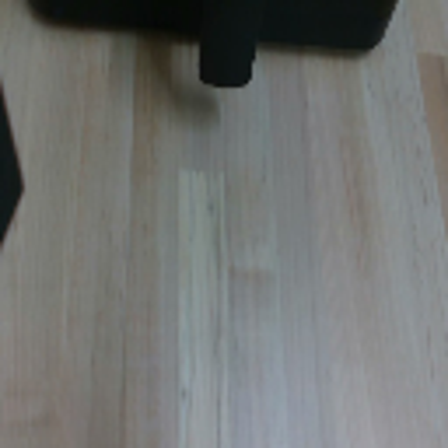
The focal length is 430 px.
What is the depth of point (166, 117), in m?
0.312
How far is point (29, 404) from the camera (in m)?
0.241
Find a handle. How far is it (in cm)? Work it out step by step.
Position in the image: (229, 57)
Edges: (200, 40), (253, 45)
Span in pixels = sqrt((253 - 200)^2 + (45 - 40)^2) = 53 px
True span: about 3.2 cm
Depth = focal length * true span / span in pixels = 430 * 3.2 / 53 = 26.0 cm
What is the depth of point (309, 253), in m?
0.296
